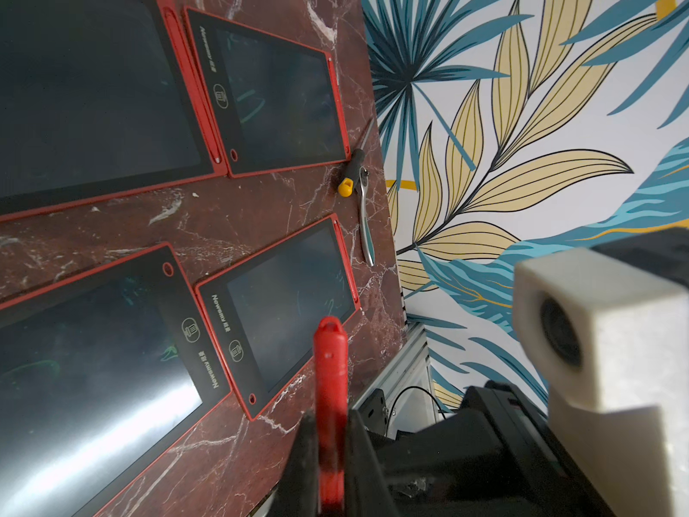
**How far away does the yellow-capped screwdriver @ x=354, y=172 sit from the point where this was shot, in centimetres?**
43

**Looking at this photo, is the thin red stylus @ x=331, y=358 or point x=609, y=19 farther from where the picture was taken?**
point x=609, y=19

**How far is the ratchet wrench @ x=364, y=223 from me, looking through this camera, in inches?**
18

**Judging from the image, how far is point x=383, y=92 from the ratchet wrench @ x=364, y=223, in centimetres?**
29

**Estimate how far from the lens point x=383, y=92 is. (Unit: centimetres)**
59

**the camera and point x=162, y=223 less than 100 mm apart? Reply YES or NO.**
NO

